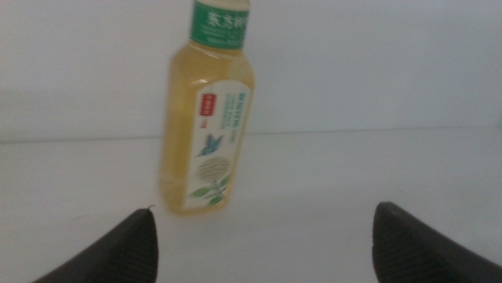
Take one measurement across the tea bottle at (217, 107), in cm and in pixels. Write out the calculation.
Real size ~ 6.4 cm
Edges: (167, 103), (249, 111)
Size in the image = sqrt((249 - 167)**2 + (111 - 103)**2) = 82 px
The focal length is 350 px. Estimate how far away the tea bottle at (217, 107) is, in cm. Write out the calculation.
Depth = focal length * real size / size in the image = 350 * 6.4 / 82 = 27.3 cm
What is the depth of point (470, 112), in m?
0.628
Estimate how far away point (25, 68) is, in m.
0.329
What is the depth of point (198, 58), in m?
0.251
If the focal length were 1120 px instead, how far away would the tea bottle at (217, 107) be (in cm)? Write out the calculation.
Depth = focal length * real size / size in the image = 1120 * 6.4 / 82 = 87.4 cm
